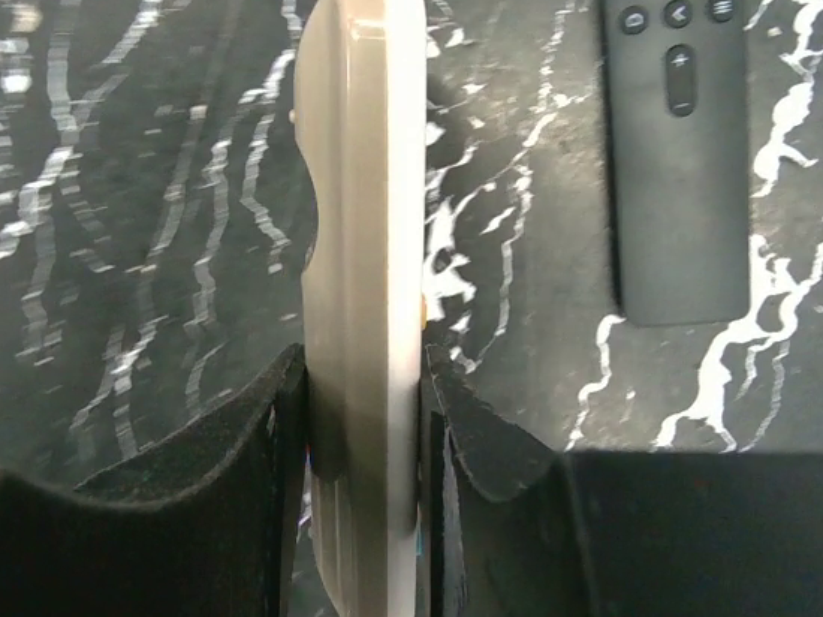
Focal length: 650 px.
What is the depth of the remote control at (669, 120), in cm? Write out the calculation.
True span ≈ 3.8 cm
Opposite edges: (609, 122), (745, 118)
Apparent span = √((745 - 609)² + (122 - 118)²) = 136 px
Depth = focal length × true span / apparent span = 650 × 3.8 / 136 = 18.2 cm
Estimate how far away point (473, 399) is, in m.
0.107
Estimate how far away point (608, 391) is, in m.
0.218
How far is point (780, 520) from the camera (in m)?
0.032
